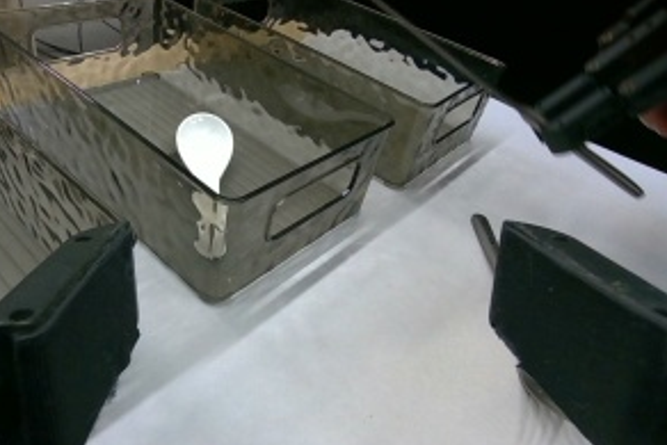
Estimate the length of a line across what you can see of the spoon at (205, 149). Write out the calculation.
Real size ≈ 4.2 cm
Edge pixels: (176, 138), (229, 159)
Apparent size = √((229 − 176)² + (159 − 138)²) = 57 px
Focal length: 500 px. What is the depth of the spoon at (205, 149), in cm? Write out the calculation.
Distance from the camera = focal length × real size / apparent size = 500 × 4.2 / 57 = 36.8 cm
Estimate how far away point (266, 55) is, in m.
0.377
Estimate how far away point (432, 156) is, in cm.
41.9
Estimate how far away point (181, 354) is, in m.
0.249
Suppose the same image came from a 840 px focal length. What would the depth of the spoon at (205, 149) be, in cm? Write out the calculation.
Distance from the camera = focal length × real size / apparent size = 840 × 4.2 / 57 = 61.9 cm
